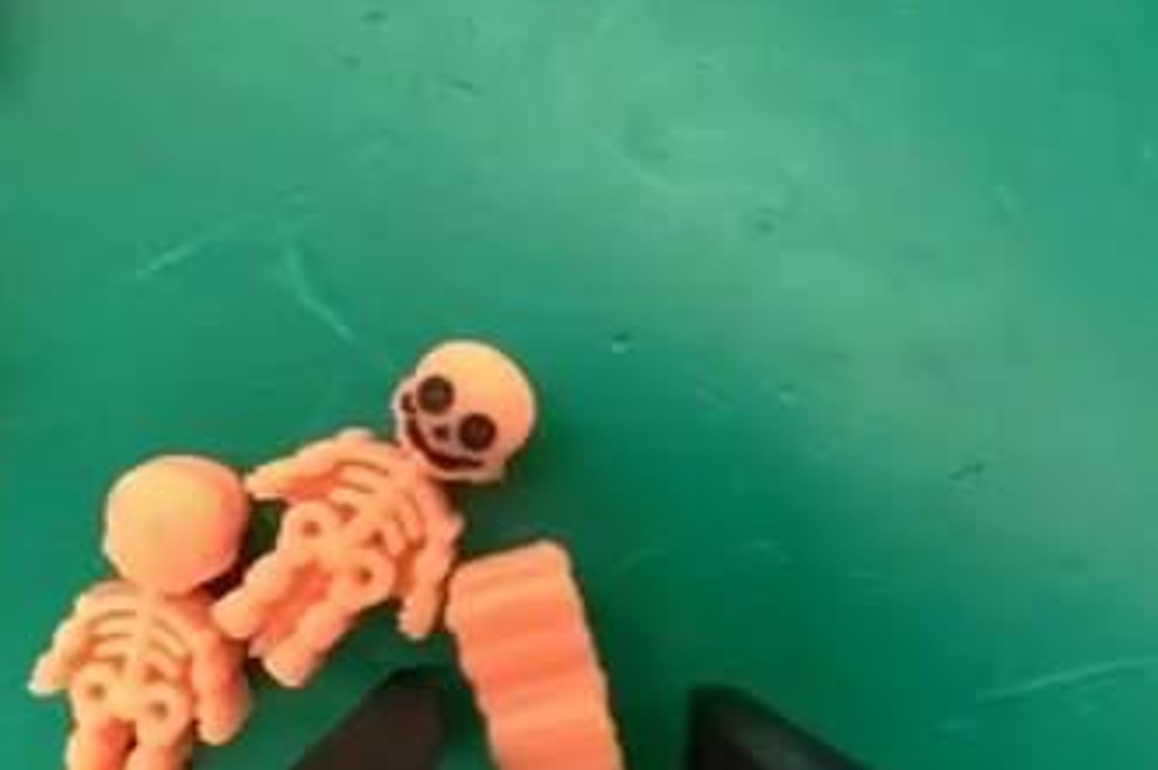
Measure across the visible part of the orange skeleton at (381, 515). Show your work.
True size ≈ 1.7 cm
Edges: (329, 438), (439, 601)
Apparent size = √((439 − 329)² + (601 − 438)²) = 197 px
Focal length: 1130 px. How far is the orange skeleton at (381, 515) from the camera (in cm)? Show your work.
Depth = focal length × true size / apparent size = 1130 × 1.7 / 197 = 9.8 cm
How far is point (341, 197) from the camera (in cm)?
10.6
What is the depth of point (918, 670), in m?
0.106
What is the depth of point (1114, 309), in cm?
10.1
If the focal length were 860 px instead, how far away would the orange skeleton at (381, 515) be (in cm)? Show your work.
Depth = focal length × true size / apparent size = 860 × 1.7 / 197 = 7.4 cm
